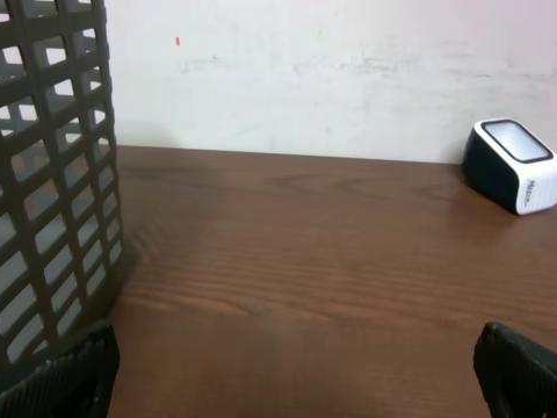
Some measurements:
If I'm looking through this camera, how far away is the spot at pixel (237,192)?
=> 518 mm
Now find how far the spot at pixel (237,192) is from the spot at pixel (254,341).
=> 252 mm
Depth to the spot at pixel (231,383), please.
=> 274 mm
i need the depth for the spot at pixel (446,243)
=> 419 mm
Give the depth of the spot at pixel (371,165) relative to the camera.
=> 597 mm
depth from camera for the spot at pixel (357,168)
=> 584 mm
Looking at this photo, what's the depth of the spot at pixel (515,365)?
=> 77 mm
Depth estimate for the spot at pixel (254,341), please.
=> 305 mm
